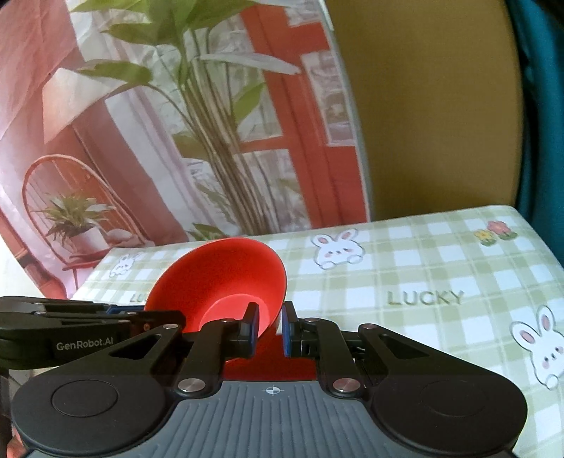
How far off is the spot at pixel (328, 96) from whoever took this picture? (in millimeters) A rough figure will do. 329 millimeters from the camera.
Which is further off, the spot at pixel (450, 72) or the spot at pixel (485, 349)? I think the spot at pixel (450, 72).
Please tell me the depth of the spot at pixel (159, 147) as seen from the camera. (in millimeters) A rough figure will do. I'd estimate 432 millimeters.
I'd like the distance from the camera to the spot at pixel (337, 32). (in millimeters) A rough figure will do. 286 millimeters.
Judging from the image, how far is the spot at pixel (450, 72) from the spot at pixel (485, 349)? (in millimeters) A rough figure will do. Best guess: 383 millimeters.
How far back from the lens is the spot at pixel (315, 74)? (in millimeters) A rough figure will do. About 310 millimeters.
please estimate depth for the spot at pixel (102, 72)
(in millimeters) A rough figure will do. About 321 millimeters.
